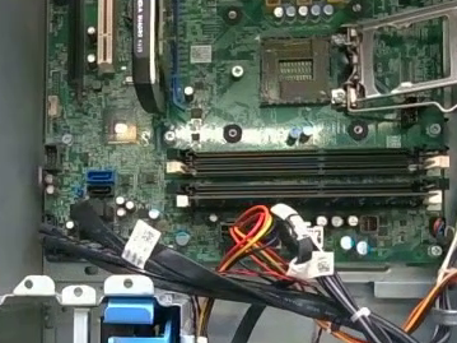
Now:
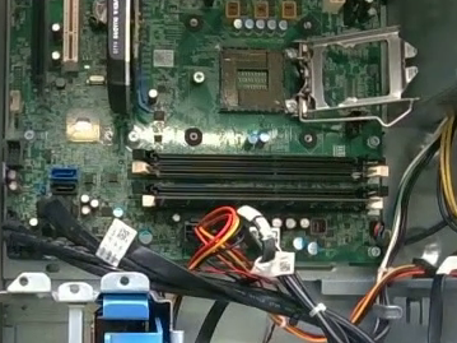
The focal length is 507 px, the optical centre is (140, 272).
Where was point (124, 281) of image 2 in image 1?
[127, 284]
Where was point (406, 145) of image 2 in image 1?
out of view
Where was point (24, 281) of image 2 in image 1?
[29, 284]
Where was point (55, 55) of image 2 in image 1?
[90, 58]
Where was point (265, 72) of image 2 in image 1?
[309, 61]
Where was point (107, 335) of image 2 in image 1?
[111, 340]
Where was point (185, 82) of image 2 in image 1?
[223, 77]
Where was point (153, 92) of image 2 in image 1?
[189, 89]
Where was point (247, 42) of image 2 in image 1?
[290, 31]
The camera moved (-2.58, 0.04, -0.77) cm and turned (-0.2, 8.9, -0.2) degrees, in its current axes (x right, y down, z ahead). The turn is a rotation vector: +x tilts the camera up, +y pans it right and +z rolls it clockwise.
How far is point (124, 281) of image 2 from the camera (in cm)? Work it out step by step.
In image 1: (127, 284)
Lens distortion: small
Without the rotation = (127, 284) rotated by (0.2, -8.9, 0.2) degrees = (47, 282)
Shift in x = 47 - 124 = -77 px
Pixels from centre = 47 - 140 = -93 px
Depth = (focal length * move right - pixels from centre * move ahead) / shift = (507 * (-2.58) - (-93) * (-0.77)) / (-77) = (-1308.06 - 71.61) / (-77) = -1379.67 / (-77) = 17.9 cm
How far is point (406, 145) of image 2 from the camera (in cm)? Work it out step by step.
In image 1: out of view, so can't triangulate
Depth by eye: about 34.0 cm
